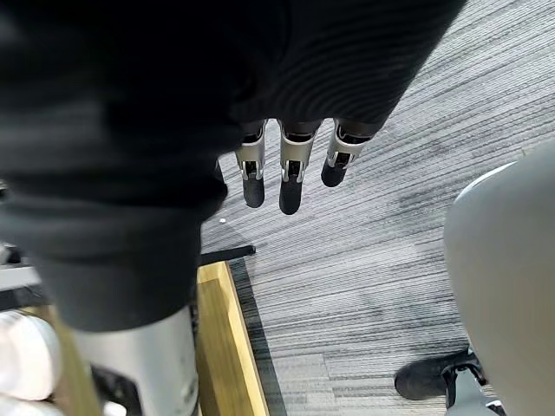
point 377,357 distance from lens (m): 0.535
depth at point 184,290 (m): 0.065
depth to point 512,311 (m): 0.126
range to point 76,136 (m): 0.041
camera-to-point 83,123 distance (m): 0.041
